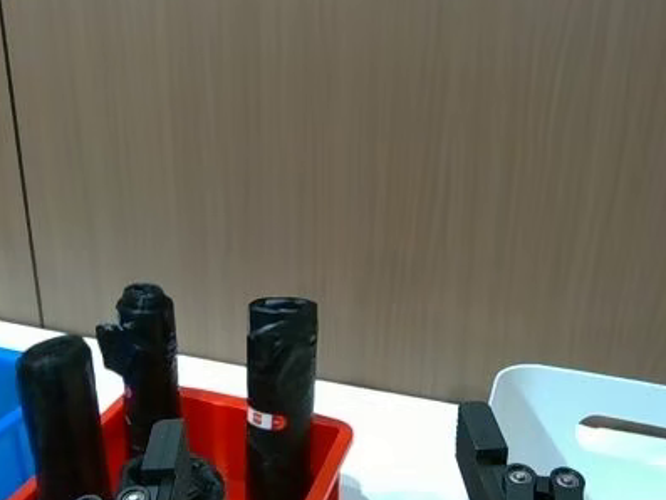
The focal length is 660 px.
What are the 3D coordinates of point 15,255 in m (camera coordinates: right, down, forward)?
(-0.355, 0.007, 0.726)

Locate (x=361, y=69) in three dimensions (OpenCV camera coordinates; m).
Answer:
(0.024, -0.153, 0.556)

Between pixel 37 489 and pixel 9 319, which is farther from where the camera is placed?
pixel 9 319

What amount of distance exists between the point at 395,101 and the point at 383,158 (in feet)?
0.166

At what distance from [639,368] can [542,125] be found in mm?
228

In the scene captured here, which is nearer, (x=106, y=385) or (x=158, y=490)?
(x=158, y=490)

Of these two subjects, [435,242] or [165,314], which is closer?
[165,314]

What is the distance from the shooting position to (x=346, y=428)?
0.470 meters

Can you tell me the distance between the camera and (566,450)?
1.555 ft

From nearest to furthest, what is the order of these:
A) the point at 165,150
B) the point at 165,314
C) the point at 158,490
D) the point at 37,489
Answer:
1. the point at 158,490
2. the point at 37,489
3. the point at 165,314
4. the point at 165,150

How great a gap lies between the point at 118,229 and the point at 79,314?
12.2 centimetres

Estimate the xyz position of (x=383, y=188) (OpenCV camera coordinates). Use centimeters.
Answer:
(4.4, -5.5, 58.6)

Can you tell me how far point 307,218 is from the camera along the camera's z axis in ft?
2.019

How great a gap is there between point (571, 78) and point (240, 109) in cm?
28.2

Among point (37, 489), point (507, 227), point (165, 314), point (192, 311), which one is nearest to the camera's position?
point (37, 489)

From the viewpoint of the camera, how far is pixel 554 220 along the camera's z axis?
0.556 meters

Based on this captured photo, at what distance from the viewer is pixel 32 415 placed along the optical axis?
36.0cm

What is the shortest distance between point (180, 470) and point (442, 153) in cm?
45.2

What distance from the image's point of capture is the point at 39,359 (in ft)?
1.178

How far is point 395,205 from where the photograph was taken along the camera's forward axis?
1.931 feet

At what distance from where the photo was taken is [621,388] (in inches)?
17.75

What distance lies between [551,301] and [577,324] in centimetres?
3.1

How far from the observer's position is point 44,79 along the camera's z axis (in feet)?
2.107
